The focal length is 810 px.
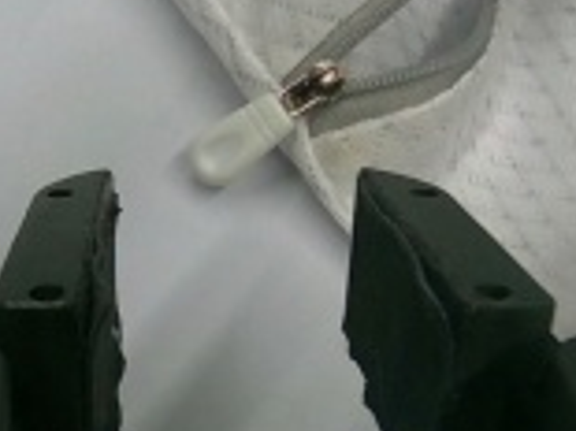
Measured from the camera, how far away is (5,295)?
0.075m

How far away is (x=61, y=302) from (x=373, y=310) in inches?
1.57

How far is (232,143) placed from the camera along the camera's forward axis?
0.487ft

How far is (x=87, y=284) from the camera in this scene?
0.081 metres

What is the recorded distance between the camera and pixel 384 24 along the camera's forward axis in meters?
0.166

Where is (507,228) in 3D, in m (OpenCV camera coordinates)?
(0.040, 0.003, 0.157)

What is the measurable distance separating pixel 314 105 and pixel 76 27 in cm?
4.9

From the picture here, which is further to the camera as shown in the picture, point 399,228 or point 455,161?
point 455,161

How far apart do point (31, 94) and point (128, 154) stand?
21 mm

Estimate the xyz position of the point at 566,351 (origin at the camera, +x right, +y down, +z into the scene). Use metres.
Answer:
(0.026, 0.013, 0.079)

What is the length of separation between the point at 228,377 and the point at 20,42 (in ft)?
0.245

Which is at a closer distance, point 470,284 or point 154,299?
point 470,284

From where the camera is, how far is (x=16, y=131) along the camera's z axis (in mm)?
143

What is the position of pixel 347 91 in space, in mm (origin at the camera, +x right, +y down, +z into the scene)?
(10, -23, 153)

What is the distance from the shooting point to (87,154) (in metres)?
0.144

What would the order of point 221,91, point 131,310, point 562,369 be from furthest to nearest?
1. point 221,91
2. point 131,310
3. point 562,369

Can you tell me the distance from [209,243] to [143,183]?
16mm

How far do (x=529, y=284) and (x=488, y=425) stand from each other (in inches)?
0.57

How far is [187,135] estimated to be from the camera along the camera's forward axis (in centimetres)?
15.1

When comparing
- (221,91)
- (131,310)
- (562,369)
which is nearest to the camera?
(562,369)

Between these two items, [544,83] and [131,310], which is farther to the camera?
[544,83]

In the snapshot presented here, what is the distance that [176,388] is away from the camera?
5.15 inches

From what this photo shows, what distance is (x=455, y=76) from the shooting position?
0.157 meters
